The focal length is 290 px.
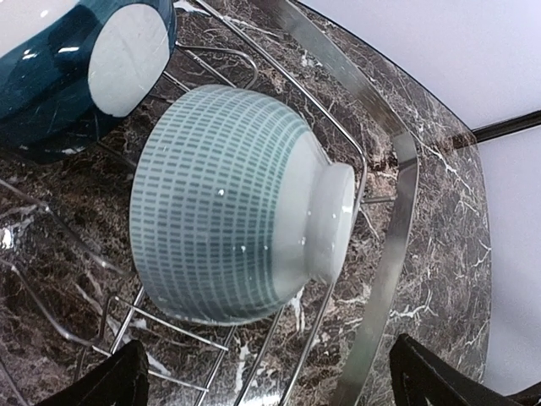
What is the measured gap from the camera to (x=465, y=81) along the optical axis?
1.493 ft

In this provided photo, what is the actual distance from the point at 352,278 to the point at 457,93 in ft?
1.692

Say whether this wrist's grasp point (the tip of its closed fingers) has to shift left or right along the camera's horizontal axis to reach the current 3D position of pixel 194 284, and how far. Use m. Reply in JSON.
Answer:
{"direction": "left", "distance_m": 0.025}

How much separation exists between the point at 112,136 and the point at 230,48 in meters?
0.132

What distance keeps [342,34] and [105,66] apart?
0.351 meters

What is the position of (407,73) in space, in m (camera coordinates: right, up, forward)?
(0.270, 0.244, 0.458)

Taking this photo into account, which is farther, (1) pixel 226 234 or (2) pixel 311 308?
(2) pixel 311 308

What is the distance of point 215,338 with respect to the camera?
0.185 m

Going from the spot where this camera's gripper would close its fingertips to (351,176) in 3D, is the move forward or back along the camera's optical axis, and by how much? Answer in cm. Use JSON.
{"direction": "forward", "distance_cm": 1.8}

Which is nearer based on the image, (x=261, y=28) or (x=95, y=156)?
(x=95, y=156)

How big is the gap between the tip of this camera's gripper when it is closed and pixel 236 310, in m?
0.021

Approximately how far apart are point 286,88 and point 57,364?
28.5 cm

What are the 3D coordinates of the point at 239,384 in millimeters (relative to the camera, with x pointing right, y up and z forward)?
(-18, -134, 187)

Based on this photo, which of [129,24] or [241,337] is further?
[241,337]

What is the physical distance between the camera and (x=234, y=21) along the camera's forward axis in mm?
239

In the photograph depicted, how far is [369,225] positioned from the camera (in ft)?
0.950

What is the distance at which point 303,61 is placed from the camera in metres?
0.279

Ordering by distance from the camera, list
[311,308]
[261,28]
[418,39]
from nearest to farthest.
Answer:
1. [311,308]
2. [261,28]
3. [418,39]

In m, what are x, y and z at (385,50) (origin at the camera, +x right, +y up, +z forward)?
(0.204, 0.256, 0.408)

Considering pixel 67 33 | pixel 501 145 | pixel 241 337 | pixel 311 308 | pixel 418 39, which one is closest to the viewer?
pixel 67 33

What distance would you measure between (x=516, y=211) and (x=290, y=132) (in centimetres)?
79.8

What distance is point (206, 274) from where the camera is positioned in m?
0.088

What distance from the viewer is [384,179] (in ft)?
1.043

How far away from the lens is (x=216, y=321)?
10.3 cm

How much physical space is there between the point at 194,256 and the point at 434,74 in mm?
575

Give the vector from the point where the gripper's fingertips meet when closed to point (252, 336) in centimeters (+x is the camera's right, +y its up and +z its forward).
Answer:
(-1.1, -4.4, 10.8)

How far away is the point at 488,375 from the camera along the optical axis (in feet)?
1.615
